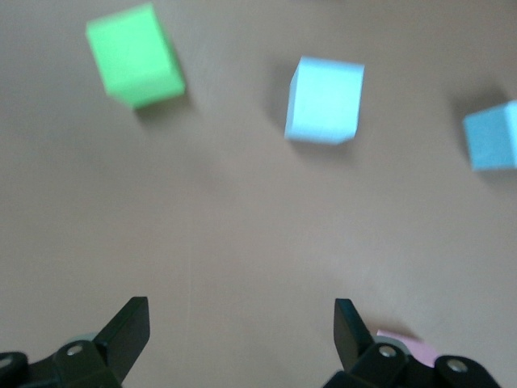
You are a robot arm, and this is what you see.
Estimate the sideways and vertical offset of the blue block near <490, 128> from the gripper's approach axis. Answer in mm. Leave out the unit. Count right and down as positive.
(+246, -119)
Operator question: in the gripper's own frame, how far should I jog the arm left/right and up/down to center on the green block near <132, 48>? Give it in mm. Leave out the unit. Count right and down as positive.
(-106, -185)
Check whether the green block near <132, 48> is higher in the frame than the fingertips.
yes
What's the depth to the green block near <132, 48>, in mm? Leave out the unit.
279
